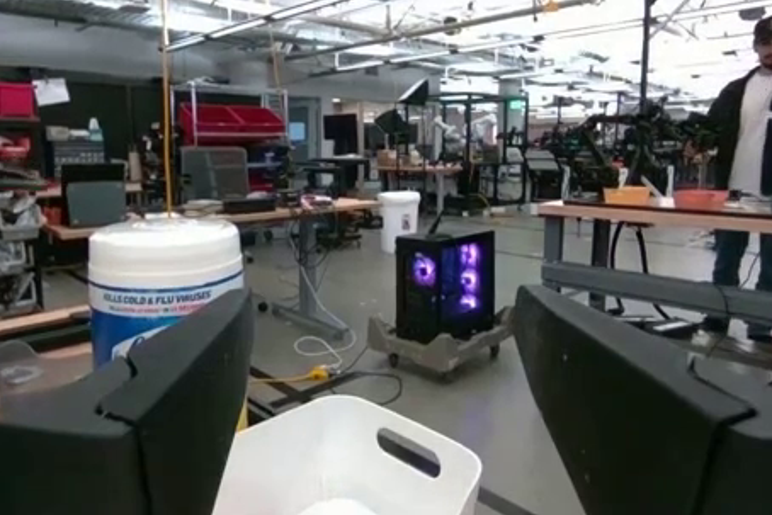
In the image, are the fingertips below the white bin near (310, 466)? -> No.
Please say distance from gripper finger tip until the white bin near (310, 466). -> About 321 mm.
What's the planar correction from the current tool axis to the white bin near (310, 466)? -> Left: 24 mm; down: 247 mm.
